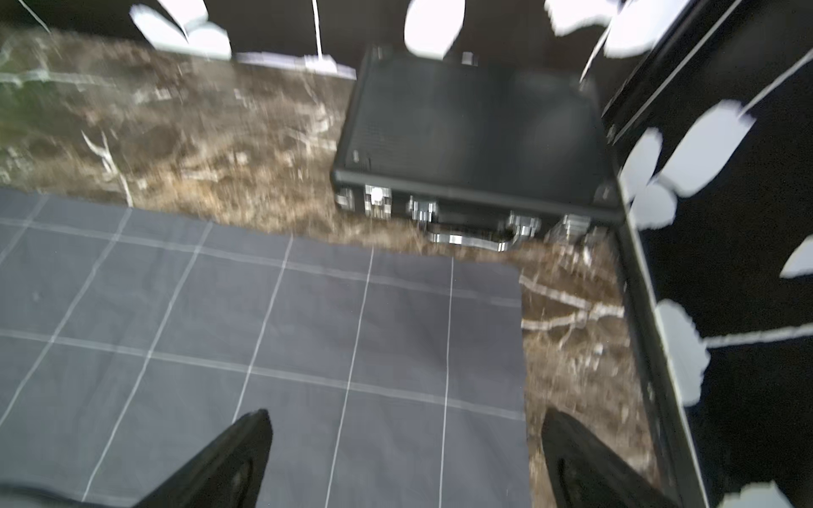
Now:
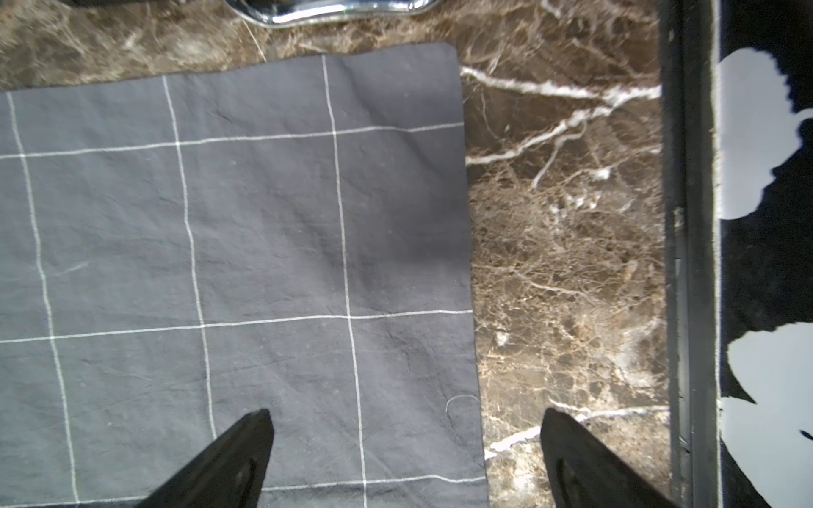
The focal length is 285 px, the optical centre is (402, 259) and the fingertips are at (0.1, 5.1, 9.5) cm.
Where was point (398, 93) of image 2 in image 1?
[486, 282]
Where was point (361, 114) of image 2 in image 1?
[466, 286]
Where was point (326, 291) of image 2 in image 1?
[431, 380]
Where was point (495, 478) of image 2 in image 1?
out of view
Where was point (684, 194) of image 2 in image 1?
[650, 375]
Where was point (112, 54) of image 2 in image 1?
[347, 234]
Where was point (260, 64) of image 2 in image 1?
[418, 254]
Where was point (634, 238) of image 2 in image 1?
[623, 394]
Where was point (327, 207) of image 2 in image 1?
[441, 329]
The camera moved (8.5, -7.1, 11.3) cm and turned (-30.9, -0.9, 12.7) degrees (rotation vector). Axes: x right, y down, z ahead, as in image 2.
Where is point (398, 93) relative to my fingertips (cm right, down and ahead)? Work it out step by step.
In image 1: (486, 282)
Lens distortion: small
With the camera's turn undone = (486, 282) rotated by (30.9, 0.9, -12.7) degrees = (487, 95)
Shift in x = 487 - 398 = 89 px
Pixels from centre = 487 - 402 = 85 px
Depth = (focal length * move right - pixels from centre * move ahead) / shift = (285 * 8.5 - 85 * 11.3) / 89 = (2422.5 - 960.5) / 89 = 1462 / 89 = 16.4 cm
Right of the camera ≈ -0.2 cm
Down from the camera ≈ -8.9 cm
Offset = (right, down, depth) - fingertips = (-0.2, -8.9, 16.4) - (0.1, 5.1, 9.5) = (-0.3, -14.0, 6.9) cm
Between the fingers? no
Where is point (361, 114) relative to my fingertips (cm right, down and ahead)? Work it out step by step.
In image 1: (466, 286)
Lens distortion: small
With the camera's turn undone = (466, 286) rotated by (30.9, 0.9, -12.7) degrees = (465, 106)
Shift in x = 465 - 361 = 104 px
Pixels from centre = 465 - 402 = 63 px
Depth = (focal length * move right - pixels from centre * move ahead) / shift = (285 * 8.5 - 63 * 11.3) / 104 = (2422.5 - 711.9) / 104 = 1710.6 / 104 = 16.4 cm
Right of the camera ≈ -2.4 cm
Down from the camera ≈ -7.8 cm
Offset = (right, down, depth) - fingertips = (-2.4, -7.8, 16.4) - (0.1, 5.1, 9.5) = (-2.5, -12.9, 6.9) cm
Between the fingers? no
